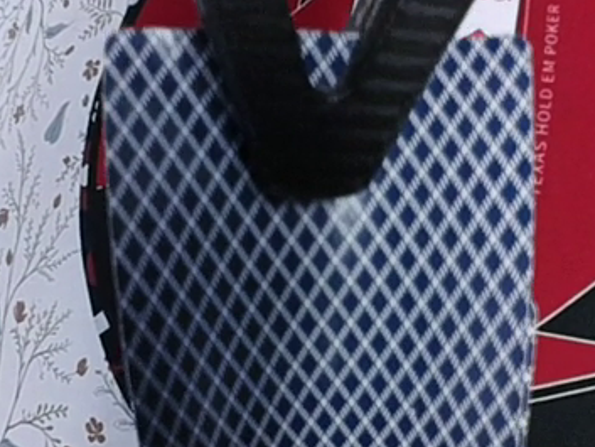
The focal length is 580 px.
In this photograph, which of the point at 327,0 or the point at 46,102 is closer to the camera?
the point at 327,0

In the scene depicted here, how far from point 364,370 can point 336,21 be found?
0.816 ft

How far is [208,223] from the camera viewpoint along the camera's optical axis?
0.223 ft

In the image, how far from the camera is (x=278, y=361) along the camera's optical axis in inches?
2.74

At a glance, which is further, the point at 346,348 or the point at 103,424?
the point at 103,424

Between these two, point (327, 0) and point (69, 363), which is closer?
point (327, 0)

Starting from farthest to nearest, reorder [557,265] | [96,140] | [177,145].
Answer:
[96,140]
[557,265]
[177,145]

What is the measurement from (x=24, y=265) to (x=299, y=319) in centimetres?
35.2

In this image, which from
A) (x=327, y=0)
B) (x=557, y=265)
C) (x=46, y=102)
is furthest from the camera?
(x=46, y=102)

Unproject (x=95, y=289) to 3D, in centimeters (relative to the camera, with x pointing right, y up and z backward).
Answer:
(-12.1, -3.8, -32.8)

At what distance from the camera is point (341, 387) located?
69mm

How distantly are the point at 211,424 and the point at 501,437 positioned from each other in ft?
0.124

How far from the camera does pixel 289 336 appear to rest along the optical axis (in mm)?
69

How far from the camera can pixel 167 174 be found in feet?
0.220

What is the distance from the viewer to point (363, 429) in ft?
0.227

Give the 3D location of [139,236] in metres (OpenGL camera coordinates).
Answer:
(-0.019, -0.002, -0.068)

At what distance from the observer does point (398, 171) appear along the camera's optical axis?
6.8cm

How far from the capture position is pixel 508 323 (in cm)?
6.8

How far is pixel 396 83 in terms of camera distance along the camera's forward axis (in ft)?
0.209

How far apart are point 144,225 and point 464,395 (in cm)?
4.5

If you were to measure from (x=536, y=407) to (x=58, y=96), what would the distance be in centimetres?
35.8

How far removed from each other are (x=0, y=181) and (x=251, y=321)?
39.7cm

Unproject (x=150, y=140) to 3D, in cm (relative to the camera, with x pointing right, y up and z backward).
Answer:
(-1.7, 1.0, -6.6)
